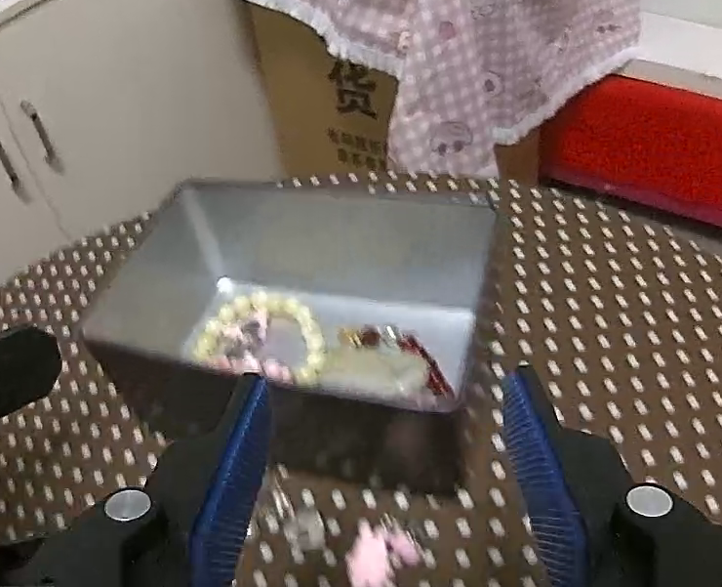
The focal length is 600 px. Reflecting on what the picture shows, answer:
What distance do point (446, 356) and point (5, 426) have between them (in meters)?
0.221

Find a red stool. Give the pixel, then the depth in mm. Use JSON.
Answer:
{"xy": [705, 162], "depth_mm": 1088}

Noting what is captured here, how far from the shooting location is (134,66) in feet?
2.878

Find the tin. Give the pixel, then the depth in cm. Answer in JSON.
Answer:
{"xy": [315, 240], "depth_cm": 26.7}

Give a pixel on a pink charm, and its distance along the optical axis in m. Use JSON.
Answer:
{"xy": [379, 558], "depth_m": 0.198}

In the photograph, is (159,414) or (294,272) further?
(294,272)

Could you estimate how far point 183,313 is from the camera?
0.903 ft

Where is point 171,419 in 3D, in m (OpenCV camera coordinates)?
(-0.076, 0.051, 0.232)

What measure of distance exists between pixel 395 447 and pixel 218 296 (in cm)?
14.4

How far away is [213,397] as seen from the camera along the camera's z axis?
20.2 centimetres

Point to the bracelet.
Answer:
(261, 338)

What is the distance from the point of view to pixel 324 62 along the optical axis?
3.275 ft

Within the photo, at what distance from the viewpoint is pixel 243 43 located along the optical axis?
3.438 feet

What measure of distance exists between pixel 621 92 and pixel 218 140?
2.674 feet

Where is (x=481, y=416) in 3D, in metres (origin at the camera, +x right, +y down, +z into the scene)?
(0.048, 0.050, 0.238)

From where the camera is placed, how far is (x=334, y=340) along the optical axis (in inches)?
10.73

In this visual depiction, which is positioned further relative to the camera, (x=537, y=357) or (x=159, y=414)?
(x=537, y=357)

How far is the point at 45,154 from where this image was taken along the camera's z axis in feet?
2.630

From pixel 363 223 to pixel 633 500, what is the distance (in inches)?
7.37

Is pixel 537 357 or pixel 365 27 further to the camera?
pixel 365 27

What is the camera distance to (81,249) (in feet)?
1.160
